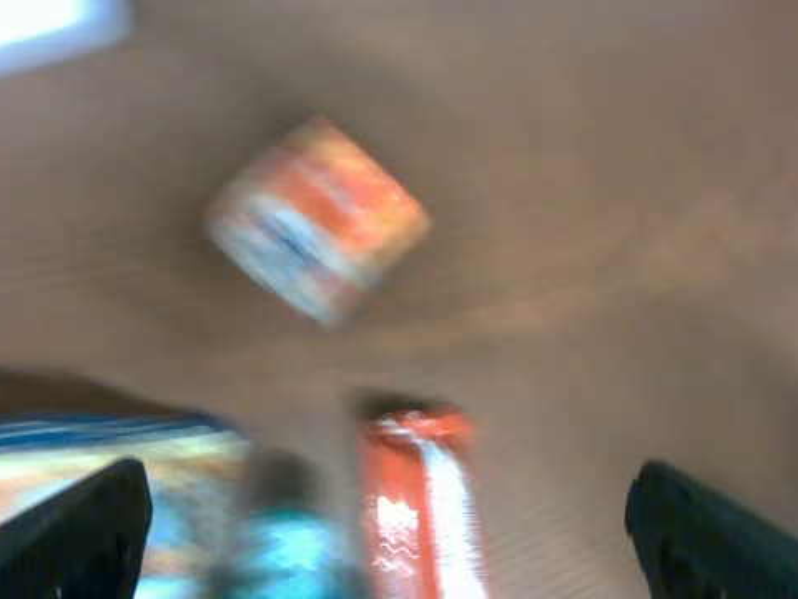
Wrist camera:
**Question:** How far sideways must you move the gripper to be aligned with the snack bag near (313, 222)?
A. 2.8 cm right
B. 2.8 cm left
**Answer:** B

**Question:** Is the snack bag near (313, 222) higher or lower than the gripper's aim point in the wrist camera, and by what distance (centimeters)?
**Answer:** 0.7 cm up

